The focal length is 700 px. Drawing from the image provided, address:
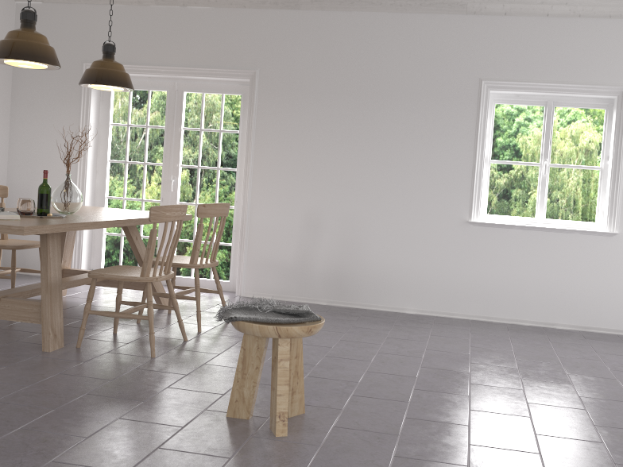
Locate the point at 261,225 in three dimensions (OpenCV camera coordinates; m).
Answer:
(-0.45, -0.08, 6.50)

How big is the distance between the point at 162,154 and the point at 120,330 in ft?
8.19

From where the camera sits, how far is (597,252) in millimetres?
5851

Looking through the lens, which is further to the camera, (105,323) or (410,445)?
(105,323)

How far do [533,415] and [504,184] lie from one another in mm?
3049

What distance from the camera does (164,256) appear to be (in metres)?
4.39

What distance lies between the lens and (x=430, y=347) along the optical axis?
4.93m

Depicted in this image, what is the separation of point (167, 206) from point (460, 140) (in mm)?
2883

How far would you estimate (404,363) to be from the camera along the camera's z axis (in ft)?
14.6

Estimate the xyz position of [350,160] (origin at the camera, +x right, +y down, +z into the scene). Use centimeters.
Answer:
(35, -66, 628)

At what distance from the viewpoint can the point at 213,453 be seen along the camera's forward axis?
2829 mm

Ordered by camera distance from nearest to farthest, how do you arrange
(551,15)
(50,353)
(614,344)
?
(50,353)
(614,344)
(551,15)

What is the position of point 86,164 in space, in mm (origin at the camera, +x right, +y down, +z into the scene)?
(-2167, -665, 6899)

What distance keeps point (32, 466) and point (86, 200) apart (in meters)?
4.62

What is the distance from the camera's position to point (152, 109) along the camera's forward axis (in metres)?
6.91

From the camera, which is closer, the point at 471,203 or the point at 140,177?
the point at 471,203

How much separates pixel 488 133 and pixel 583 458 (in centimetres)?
371

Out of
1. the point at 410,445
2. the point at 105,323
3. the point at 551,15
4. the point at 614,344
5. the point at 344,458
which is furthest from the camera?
the point at 551,15

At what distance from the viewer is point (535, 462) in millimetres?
2907

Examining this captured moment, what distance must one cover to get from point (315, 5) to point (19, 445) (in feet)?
15.1

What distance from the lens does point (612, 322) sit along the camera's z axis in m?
5.85

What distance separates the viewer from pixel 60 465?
2.64 meters

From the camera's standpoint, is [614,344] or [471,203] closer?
[614,344]
